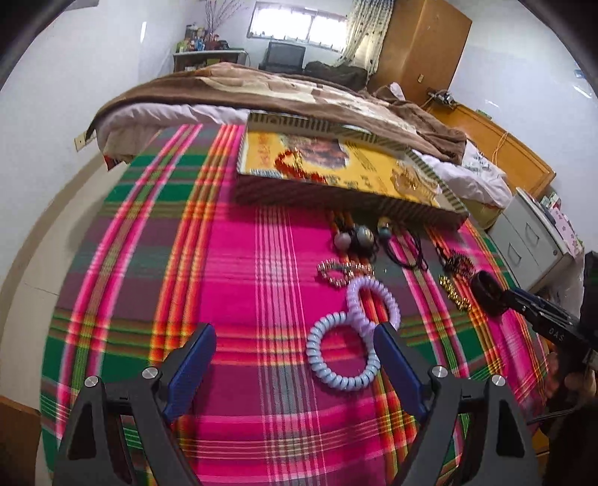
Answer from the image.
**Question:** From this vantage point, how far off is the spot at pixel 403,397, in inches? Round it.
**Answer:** approx. 3 in

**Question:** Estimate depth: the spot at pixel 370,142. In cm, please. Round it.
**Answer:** approx. 40 cm

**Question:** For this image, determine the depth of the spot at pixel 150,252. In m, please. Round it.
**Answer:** approx. 0.16 m

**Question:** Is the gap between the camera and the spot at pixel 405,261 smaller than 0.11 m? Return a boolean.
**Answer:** false

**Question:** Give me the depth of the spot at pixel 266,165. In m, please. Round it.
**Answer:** approx. 0.27 m

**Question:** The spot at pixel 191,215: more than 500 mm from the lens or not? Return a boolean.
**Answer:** false

